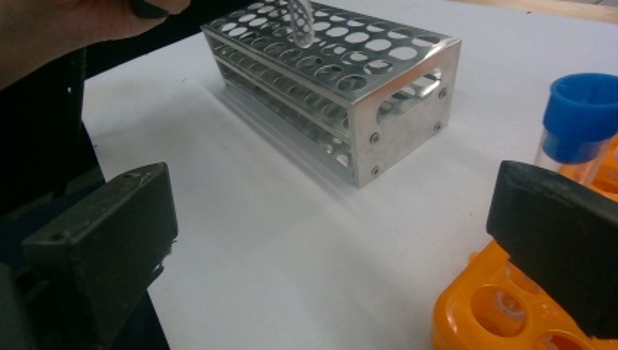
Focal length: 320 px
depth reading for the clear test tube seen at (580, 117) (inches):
2.9
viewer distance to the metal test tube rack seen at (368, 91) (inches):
7.5
